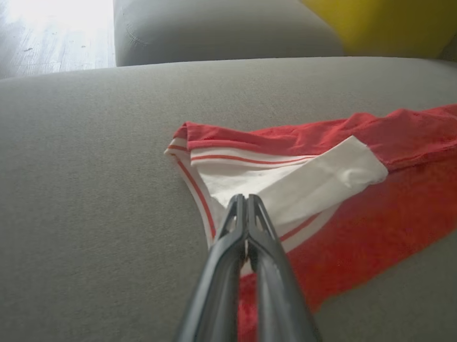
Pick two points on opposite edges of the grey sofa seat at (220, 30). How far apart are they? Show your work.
Physical span ≈ 54.2 cm
Opposite edges: (115, 33), (330, 28)
Apparent span = √((330 − 115)² + (33 − 28)²) = 215 px
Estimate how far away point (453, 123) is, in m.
0.273
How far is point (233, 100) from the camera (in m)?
0.285
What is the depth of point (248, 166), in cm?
18.1
